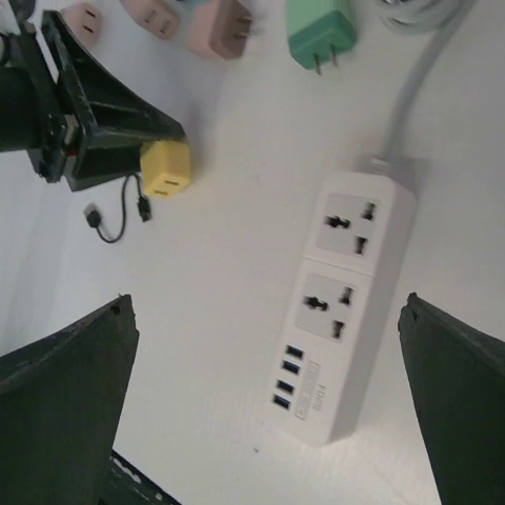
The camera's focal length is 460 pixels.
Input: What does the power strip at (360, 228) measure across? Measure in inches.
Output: Around 2.2 inches, I'd say.
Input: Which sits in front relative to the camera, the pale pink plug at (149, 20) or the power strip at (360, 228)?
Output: The power strip is closer to the camera.
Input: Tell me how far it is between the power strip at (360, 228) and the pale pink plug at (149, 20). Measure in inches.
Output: Somewhere around 11.8 inches.
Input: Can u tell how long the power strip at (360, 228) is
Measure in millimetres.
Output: It comes to about 157 millimetres.
